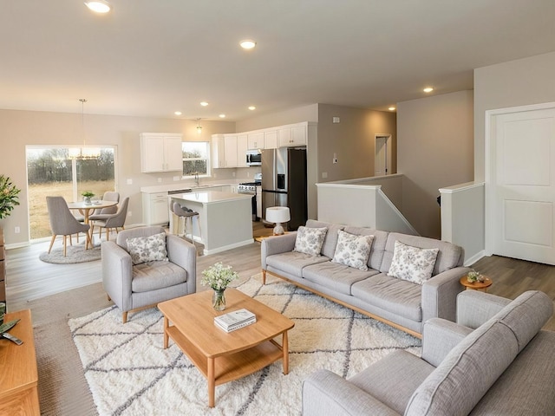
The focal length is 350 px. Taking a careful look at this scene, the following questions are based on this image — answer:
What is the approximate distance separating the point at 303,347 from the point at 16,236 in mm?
6576

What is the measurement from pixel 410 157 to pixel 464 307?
5680mm

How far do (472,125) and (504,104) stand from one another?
1.63m

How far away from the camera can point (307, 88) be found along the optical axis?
5.77m

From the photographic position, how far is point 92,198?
7707mm

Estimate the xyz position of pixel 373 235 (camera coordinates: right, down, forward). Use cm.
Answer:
(100, 28, 370)

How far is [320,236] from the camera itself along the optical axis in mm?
4051

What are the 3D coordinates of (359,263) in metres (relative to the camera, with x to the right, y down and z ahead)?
(0.82, 0.56, 3.55)

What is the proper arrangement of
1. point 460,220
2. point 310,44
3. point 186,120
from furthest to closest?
point 186,120 > point 460,220 > point 310,44

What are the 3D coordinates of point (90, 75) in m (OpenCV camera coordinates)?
(-2.38, -1.68, 4.52)

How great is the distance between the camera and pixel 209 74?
468 cm

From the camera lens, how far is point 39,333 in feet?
10.3

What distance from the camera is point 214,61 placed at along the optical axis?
409 cm

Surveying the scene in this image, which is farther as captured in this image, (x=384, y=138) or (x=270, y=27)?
(x=384, y=138)

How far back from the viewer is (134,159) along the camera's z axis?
27.2 feet

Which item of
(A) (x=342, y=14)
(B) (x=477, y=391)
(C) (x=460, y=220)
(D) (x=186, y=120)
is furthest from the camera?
(D) (x=186, y=120)

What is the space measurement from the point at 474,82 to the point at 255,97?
3.45 meters

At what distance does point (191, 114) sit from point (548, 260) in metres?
7.27

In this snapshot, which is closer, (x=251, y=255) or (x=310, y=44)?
(x=310, y=44)

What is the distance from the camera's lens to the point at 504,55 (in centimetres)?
431

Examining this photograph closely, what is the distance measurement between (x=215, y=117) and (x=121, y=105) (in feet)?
8.65

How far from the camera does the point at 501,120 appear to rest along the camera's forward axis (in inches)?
193
